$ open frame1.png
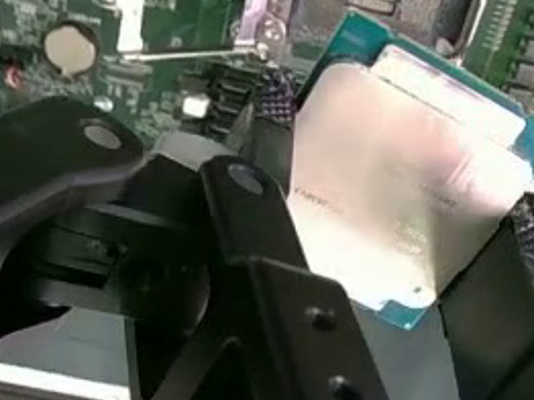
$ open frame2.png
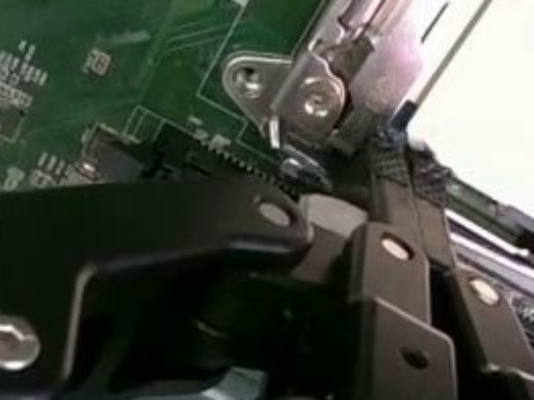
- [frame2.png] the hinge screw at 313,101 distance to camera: 14.7 cm.
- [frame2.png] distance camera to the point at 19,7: 15.0 cm.
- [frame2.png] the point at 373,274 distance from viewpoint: 10.7 cm.
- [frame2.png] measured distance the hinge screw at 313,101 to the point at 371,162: 1.5 cm.
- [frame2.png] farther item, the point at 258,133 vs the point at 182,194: The point at 258,133.
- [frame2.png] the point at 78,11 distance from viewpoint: 14.9 cm.
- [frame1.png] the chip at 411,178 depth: 14.4 cm.
